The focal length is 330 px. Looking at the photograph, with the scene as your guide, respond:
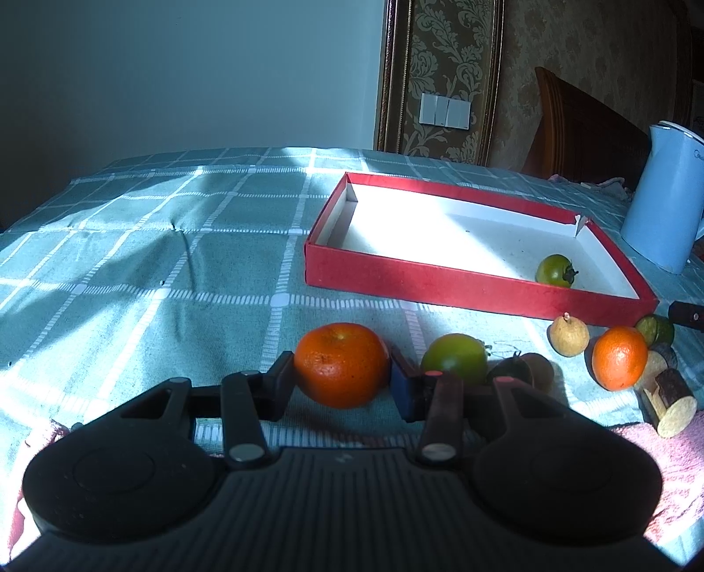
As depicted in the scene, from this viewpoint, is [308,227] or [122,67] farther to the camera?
[122,67]

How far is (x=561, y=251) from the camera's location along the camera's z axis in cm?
31.3

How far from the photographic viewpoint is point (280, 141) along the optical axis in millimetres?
804

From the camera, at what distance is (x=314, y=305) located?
0.217 metres

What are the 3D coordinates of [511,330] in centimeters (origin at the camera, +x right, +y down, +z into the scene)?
(11.8, 3.7, 20.7)

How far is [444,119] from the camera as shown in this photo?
2.714 ft

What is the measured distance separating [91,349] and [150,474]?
0.167 metres

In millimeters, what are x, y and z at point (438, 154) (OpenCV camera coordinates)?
(279, -362, 886)

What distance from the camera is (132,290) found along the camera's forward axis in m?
0.213

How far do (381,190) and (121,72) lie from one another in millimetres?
780

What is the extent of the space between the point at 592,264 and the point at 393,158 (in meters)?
0.411

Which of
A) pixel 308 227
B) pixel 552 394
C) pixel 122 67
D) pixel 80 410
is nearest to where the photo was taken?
pixel 80 410

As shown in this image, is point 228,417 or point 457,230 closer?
point 228,417

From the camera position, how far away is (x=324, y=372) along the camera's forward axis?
0.126 meters

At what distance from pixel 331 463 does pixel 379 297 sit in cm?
17.7

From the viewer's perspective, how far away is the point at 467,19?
673mm

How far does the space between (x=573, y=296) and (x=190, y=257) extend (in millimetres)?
305

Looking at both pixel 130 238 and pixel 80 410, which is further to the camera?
pixel 130 238

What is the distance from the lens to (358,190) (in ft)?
1.213

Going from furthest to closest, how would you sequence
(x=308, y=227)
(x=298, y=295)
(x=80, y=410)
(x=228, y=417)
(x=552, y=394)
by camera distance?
(x=308, y=227)
(x=298, y=295)
(x=552, y=394)
(x=80, y=410)
(x=228, y=417)

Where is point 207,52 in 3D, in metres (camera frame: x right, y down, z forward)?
(-0.338, -0.564, 0.623)

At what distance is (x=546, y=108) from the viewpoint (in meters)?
0.873

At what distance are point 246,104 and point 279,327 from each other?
74.0 centimetres
